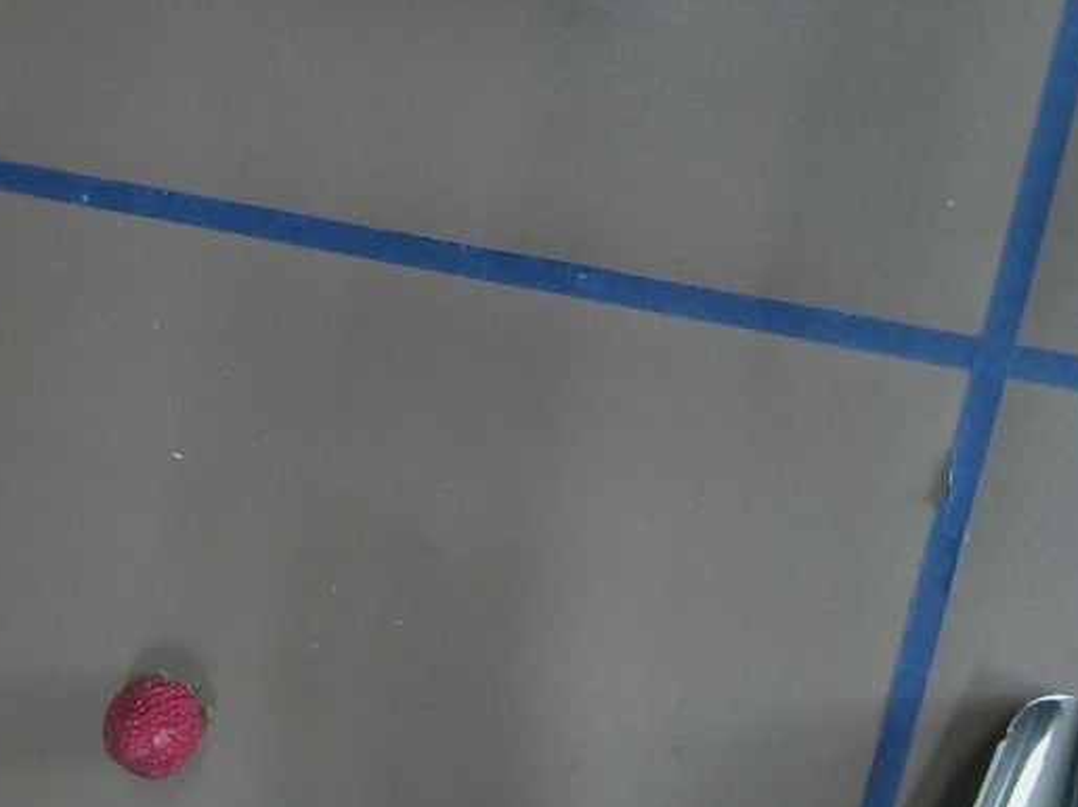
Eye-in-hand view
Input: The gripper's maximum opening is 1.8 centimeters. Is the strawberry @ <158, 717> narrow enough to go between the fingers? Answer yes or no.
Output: no
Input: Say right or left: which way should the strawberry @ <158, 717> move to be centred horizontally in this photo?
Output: right
